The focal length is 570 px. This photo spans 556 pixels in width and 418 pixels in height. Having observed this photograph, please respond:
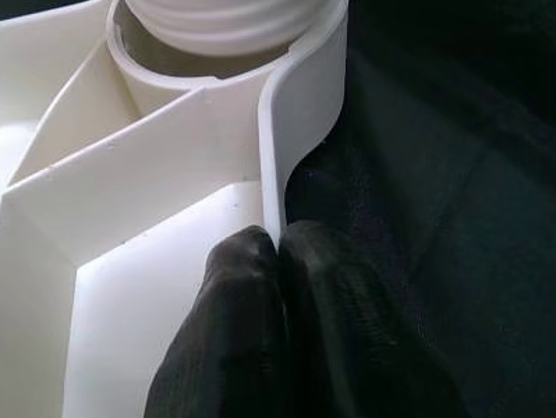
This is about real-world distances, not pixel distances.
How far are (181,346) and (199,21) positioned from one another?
69mm

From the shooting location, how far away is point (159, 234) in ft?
0.494

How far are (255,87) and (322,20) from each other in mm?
21

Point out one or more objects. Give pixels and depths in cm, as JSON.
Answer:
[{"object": "corner socket", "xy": [197, 68], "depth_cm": 13.3}]

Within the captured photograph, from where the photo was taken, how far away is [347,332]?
0.063m

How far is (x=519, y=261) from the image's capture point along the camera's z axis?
0.427ft

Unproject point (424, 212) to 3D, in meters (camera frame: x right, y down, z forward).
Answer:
(0.035, 0.001, 0.140)

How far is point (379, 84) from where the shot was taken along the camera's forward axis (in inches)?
6.37

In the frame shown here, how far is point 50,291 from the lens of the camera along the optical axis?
0.445 ft

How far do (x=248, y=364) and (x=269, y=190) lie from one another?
0.053 meters

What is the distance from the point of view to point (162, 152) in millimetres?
135

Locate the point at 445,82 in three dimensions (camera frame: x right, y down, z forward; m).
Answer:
(0.045, -0.034, 0.159)

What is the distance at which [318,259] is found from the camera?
7.5 cm

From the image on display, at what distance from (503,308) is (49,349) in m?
0.103

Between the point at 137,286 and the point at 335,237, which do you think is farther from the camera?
the point at 137,286

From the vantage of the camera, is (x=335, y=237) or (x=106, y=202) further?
(x=106, y=202)

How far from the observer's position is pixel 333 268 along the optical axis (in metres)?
0.073

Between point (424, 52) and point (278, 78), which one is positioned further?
point (424, 52)
